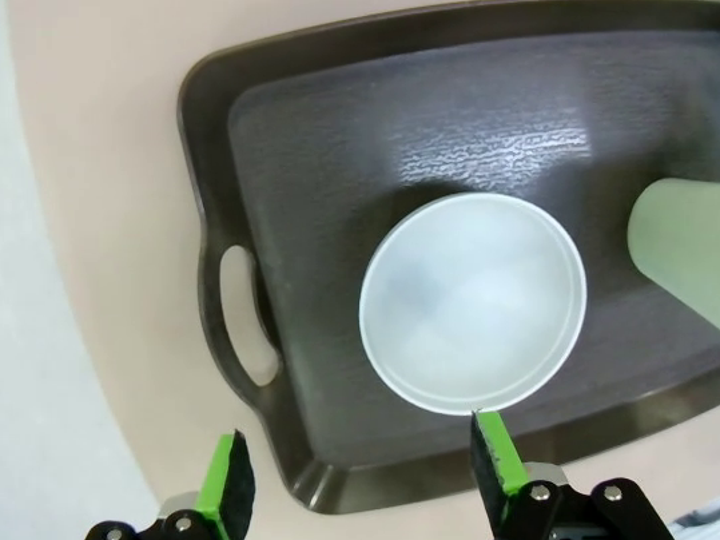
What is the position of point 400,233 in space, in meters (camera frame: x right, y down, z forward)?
(0.021, -0.019, 0.254)

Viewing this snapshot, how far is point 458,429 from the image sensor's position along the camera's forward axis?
321 millimetres

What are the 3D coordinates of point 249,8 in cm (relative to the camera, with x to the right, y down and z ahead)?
(-5.8, -14.2, 23.1)

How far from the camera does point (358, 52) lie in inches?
9.62

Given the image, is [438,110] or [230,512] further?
[438,110]

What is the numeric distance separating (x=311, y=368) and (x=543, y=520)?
215 millimetres

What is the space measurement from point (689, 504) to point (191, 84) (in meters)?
0.62

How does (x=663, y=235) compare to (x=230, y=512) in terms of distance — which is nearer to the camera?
(x=230, y=512)

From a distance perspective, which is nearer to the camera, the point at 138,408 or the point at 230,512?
the point at 230,512

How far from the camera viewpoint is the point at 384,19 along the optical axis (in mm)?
238

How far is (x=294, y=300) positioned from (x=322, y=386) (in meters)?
0.06

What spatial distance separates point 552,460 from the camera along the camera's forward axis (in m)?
0.32

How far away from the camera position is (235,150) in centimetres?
25.1

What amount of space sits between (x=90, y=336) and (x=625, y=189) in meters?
0.36

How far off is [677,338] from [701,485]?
0.24 meters

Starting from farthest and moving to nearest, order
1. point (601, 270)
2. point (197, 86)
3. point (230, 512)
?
1. point (601, 270)
2. point (197, 86)
3. point (230, 512)

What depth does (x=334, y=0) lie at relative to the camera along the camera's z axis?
0.24 meters

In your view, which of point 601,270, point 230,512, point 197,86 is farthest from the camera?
point 601,270

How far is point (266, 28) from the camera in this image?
0.24m

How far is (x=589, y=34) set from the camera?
257mm

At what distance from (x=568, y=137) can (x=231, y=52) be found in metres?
0.20

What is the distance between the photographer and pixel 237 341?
11.13 inches

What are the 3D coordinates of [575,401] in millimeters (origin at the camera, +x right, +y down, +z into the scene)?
(162, 98, 331)
